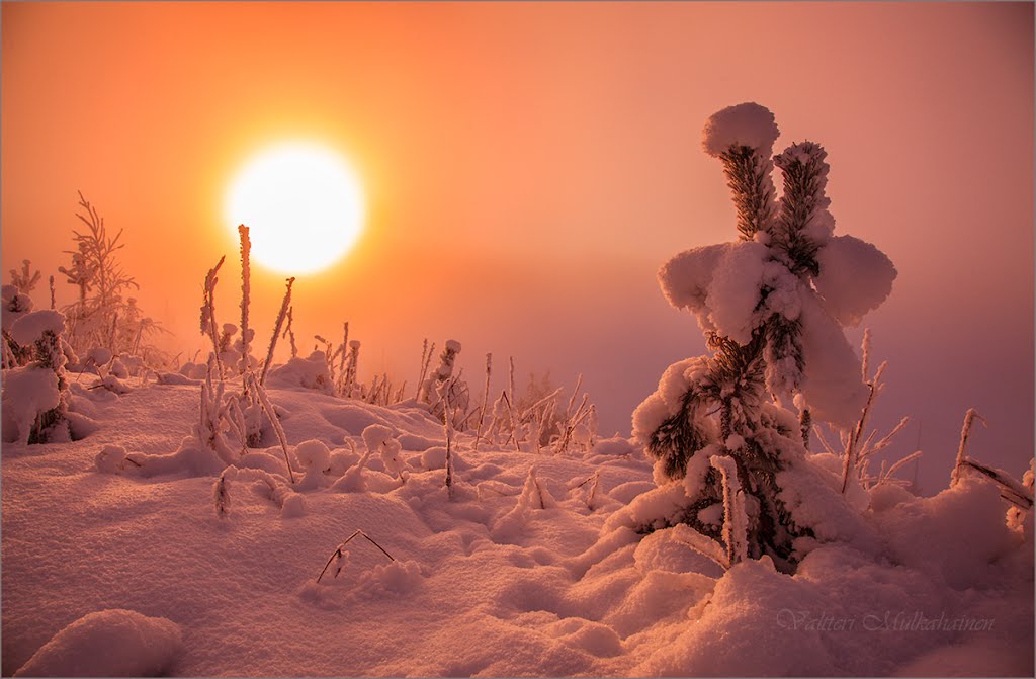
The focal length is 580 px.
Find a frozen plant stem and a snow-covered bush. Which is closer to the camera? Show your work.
Frozen plant stem: at (244, 299), depth ≈ 127.1 cm
Snow-covered bush: at (764, 337), depth ≈ 94.6 cm
Comparison: 94.6 < 127.1
Answer: snow-covered bush
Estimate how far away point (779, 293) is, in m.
0.89
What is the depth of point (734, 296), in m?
0.88
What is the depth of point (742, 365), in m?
0.98
